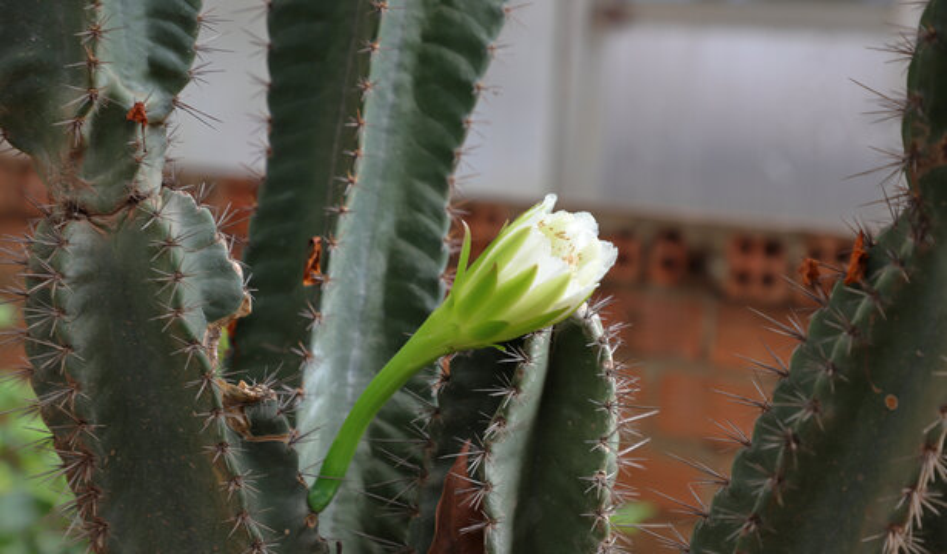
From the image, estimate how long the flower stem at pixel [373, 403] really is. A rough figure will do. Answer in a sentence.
At full length, the flower stem at pixel [373, 403] measures close to 95 mm.
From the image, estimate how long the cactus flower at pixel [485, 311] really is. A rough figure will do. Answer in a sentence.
At full length, the cactus flower at pixel [485, 311] measures close to 152 mm.
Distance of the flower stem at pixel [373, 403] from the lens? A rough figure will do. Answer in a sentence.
The camera's distance to the flower stem at pixel [373, 403] comes out to 626 mm.
